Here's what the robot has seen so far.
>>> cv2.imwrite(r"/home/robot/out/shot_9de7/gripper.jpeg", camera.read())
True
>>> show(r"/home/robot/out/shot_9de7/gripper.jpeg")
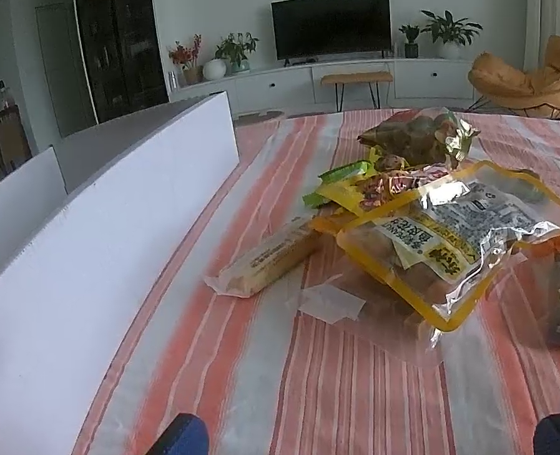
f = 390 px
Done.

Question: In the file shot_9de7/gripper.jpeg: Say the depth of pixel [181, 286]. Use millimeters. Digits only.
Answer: 290

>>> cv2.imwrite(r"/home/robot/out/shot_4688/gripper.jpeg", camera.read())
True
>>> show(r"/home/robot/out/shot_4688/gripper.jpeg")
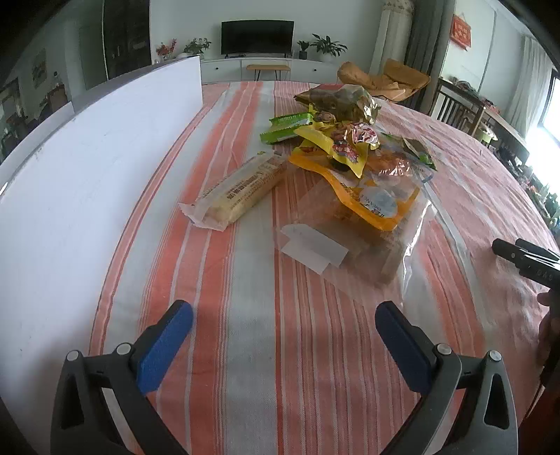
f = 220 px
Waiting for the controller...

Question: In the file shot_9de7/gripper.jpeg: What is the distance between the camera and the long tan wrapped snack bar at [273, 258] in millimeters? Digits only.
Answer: 268

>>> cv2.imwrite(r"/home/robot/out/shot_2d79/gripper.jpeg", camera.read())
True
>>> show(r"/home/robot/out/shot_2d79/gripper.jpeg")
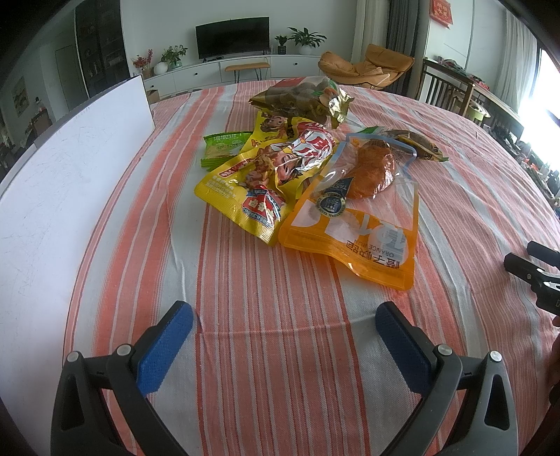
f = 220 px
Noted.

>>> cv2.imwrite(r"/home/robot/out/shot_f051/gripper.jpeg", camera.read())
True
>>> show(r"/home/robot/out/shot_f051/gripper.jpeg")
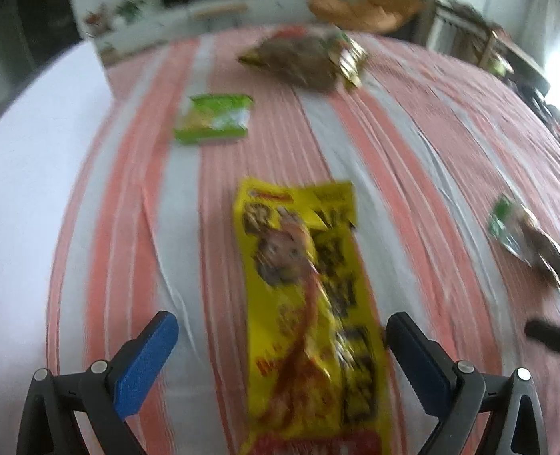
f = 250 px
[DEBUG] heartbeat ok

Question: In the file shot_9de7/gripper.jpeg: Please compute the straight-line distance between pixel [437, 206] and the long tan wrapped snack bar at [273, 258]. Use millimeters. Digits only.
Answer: 115

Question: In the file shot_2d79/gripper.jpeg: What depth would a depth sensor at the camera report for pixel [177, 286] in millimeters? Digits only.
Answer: 121

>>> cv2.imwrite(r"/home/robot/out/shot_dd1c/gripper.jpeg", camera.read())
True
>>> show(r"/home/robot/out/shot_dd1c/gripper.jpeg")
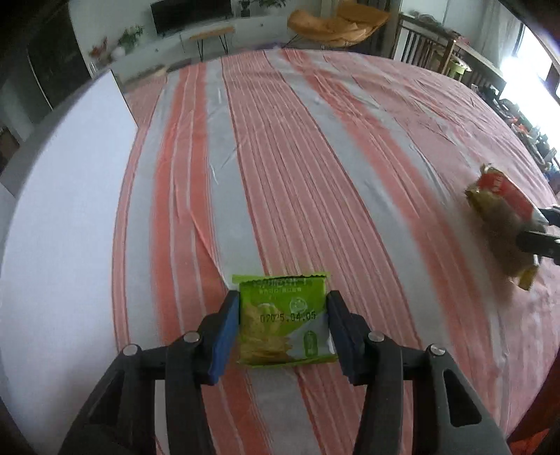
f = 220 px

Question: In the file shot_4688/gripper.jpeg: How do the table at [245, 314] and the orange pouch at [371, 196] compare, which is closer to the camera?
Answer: table

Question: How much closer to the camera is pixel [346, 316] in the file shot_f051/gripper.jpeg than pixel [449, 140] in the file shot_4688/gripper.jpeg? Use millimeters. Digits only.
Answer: 262

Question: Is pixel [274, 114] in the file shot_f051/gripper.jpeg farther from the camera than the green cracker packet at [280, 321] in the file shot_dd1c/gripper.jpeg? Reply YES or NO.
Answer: YES

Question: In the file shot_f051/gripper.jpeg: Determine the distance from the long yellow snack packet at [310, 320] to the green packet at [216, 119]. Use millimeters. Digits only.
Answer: 157

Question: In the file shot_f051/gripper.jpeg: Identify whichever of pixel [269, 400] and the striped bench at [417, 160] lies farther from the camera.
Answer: striped bench at [417, 160]

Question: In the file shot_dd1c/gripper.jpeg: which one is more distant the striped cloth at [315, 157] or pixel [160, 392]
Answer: striped cloth at [315, 157]

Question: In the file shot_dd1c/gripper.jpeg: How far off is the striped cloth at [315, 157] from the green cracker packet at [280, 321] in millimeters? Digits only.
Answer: 135

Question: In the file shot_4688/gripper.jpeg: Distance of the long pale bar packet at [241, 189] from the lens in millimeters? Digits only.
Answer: 153

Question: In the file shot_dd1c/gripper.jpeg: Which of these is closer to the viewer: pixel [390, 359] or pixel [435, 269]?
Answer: pixel [390, 359]

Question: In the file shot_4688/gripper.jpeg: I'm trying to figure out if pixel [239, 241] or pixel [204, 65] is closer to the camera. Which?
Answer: pixel [239, 241]

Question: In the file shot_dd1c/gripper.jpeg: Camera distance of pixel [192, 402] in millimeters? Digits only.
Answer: 46

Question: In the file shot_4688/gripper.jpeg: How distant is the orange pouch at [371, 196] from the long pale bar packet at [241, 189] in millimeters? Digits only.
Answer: 96

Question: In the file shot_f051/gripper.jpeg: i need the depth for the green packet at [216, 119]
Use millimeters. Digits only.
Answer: 173

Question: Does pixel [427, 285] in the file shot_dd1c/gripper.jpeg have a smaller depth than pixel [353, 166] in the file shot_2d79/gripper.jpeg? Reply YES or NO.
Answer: YES

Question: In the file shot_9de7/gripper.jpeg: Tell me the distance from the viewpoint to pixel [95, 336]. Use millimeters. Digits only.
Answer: 220

